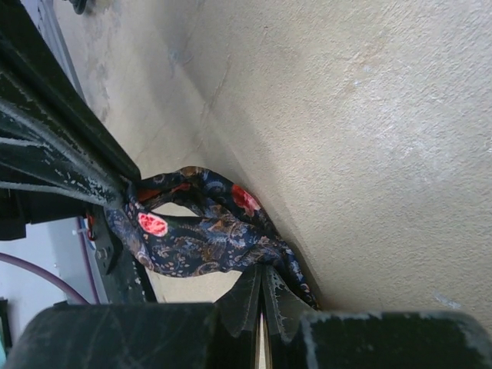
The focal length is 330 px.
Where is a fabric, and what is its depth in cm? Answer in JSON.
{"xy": [224, 240], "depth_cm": 13.5}
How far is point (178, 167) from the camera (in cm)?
22.0
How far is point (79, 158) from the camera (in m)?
0.123
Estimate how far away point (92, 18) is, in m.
0.321
